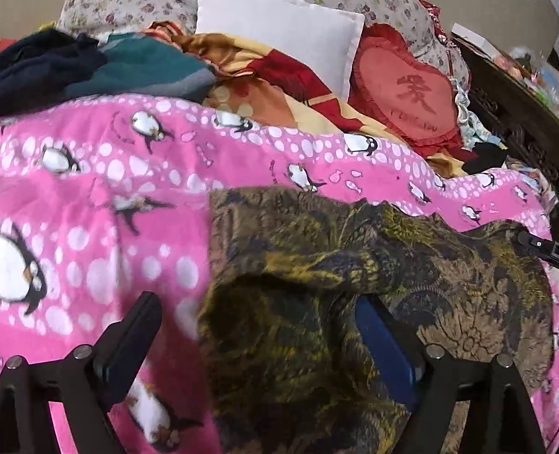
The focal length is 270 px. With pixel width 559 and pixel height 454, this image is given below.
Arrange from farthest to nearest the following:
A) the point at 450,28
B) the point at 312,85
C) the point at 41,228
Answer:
the point at 450,28 > the point at 312,85 > the point at 41,228

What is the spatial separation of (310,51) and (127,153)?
0.473m

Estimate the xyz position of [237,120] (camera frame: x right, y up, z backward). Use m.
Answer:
(-0.050, 0.131, -0.315)

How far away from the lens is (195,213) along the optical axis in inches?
6.22

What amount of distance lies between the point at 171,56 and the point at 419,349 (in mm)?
488

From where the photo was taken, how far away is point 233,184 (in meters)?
0.268

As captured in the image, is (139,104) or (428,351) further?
(139,104)

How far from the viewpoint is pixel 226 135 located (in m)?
0.295

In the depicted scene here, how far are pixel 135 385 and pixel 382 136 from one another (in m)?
0.425

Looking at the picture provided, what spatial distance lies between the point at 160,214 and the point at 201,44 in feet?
1.463

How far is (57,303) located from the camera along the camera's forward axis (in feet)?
0.340

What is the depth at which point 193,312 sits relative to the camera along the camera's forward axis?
0.425 feet

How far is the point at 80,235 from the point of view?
0.114 metres

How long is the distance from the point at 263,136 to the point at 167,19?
44.8 cm

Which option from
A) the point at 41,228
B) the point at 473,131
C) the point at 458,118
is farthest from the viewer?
the point at 473,131

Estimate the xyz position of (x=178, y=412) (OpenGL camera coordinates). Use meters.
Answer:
(-0.049, -0.095, -0.108)

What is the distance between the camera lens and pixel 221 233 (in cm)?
13.3

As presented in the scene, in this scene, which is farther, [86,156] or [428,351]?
[86,156]

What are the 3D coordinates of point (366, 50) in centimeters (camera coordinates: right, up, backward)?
(24.0, 45.9, -58.1)

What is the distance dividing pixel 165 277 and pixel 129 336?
52mm

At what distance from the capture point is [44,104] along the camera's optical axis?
208 mm

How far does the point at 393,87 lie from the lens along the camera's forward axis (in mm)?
586

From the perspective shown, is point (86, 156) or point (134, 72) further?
point (134, 72)
